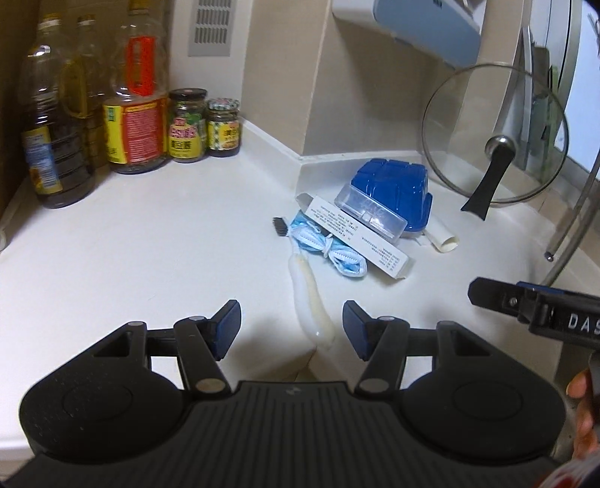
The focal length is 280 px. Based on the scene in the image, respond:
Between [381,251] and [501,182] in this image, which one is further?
[501,182]

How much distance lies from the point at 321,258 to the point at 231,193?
169 millimetres

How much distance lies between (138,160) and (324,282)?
34.4 centimetres

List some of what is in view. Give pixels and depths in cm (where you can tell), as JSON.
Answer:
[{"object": "toothbrush", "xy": [306, 285], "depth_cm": 27.8}, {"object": "crumpled blue face mask", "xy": [326, 252], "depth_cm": 28.8}, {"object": "clear plastic box", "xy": [369, 216]}, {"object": "paper tube", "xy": [443, 240], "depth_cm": 34.4}, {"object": "glass pot lid", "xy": [495, 139]}, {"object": "white counter", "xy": [150, 240], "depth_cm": 29.2}]

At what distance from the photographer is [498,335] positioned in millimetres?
252

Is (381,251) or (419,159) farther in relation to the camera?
(419,159)

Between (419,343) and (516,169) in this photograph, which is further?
(516,169)

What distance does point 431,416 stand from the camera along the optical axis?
0.151 ft

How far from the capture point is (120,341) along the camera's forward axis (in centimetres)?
7.9

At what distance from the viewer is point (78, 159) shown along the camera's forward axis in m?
0.305

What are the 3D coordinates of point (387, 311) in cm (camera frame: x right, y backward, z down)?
(9.6, -26.5, 7.4)

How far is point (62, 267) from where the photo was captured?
233 mm

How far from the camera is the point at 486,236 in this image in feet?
1.395

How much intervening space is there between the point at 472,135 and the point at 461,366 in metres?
0.694

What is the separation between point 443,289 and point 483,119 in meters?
0.496

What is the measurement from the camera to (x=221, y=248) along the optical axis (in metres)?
0.302

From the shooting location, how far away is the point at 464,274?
1.083ft

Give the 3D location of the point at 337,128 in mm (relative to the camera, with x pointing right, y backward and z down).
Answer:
(67, -389, -163)
